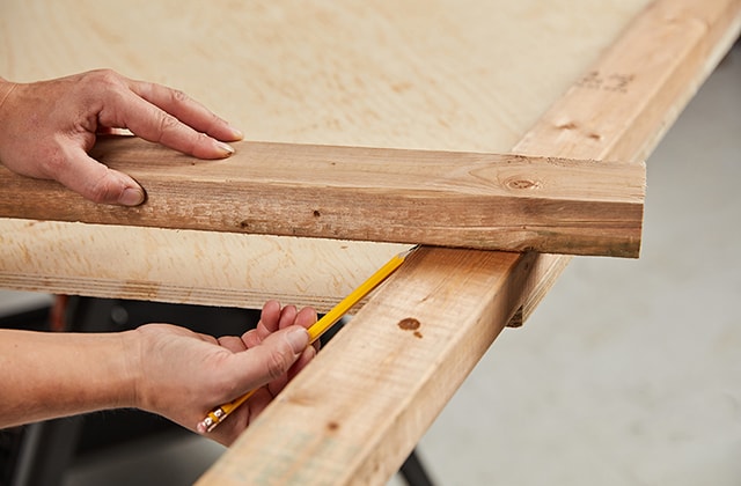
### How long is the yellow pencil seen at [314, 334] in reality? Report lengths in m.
0.175m

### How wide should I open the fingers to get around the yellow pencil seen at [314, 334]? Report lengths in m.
0.008m

